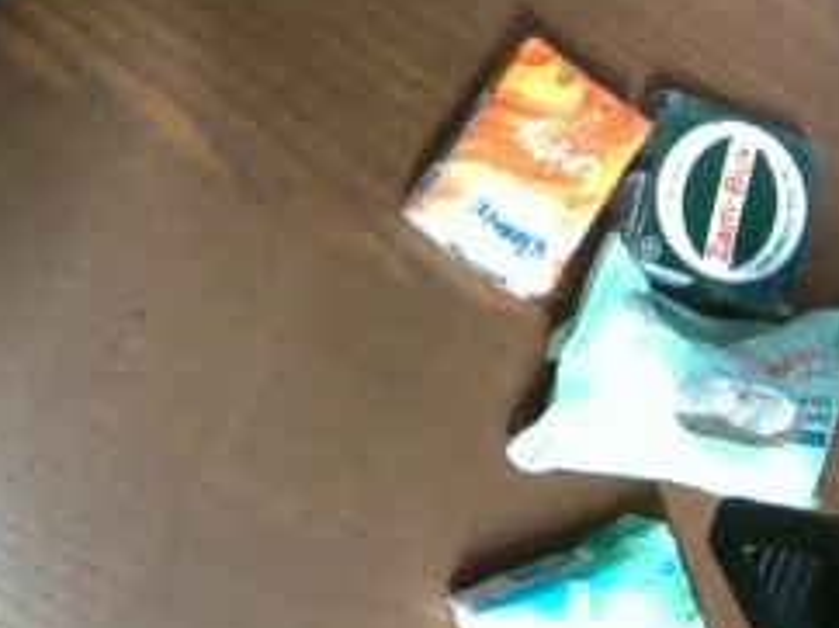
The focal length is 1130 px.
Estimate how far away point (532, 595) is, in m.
0.35
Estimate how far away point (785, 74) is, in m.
0.42
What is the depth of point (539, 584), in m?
0.36
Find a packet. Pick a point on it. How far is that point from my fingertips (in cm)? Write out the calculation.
Where the fingertips would meet: pixel (254, 591), depth ≈ 9.5 cm
Packet: pixel (691, 400), depth ≈ 36.5 cm
Ahead = object depth − fingertip depth = 36.5 − 9.5 = 27.0 cm
Right of the fingertips ≈ 13.9 cm
Down from the fingertips ≈ 3.4 cm
Total distance = √(ahead² + right² + down²) = √(27.0² + 13.9² + 3.4²) = 30.6 cm
